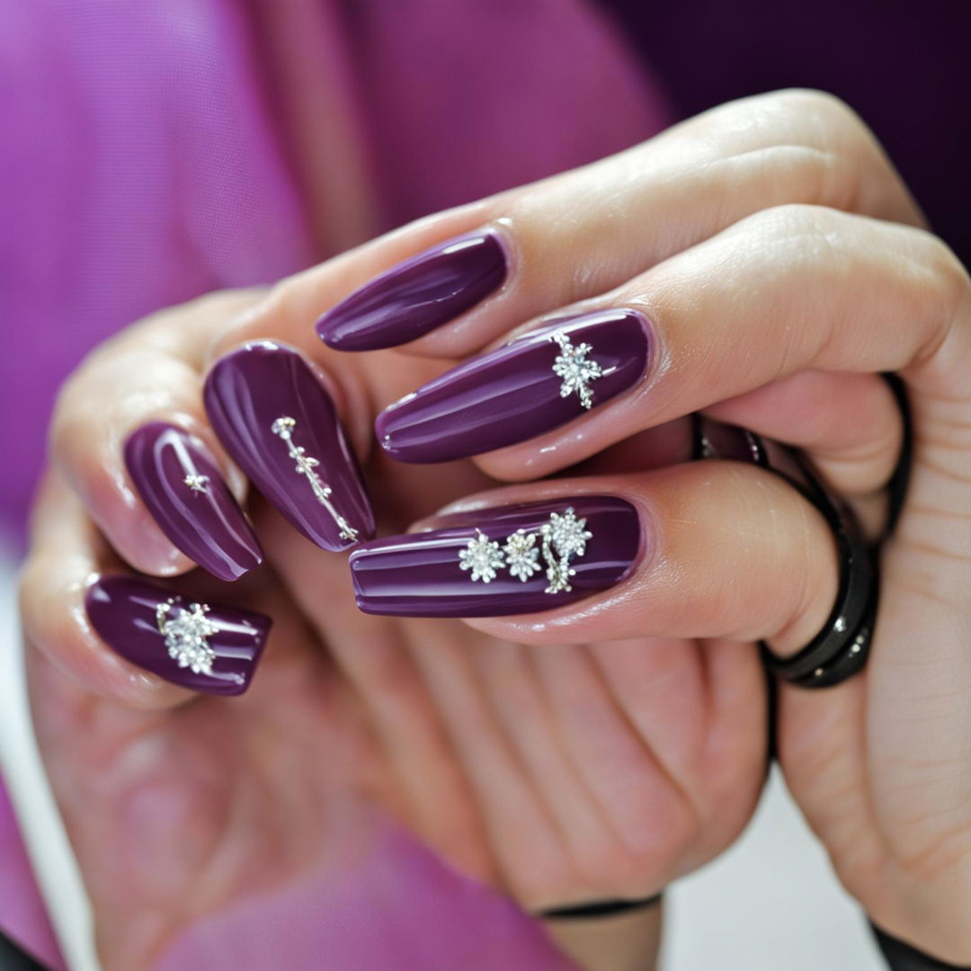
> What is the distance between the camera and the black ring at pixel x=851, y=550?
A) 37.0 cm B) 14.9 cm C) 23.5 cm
B
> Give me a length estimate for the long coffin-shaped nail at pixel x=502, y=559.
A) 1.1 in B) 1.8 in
A
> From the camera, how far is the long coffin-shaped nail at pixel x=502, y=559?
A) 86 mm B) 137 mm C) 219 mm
B
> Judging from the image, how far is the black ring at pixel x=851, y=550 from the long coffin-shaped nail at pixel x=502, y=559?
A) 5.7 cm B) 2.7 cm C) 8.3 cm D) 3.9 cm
D
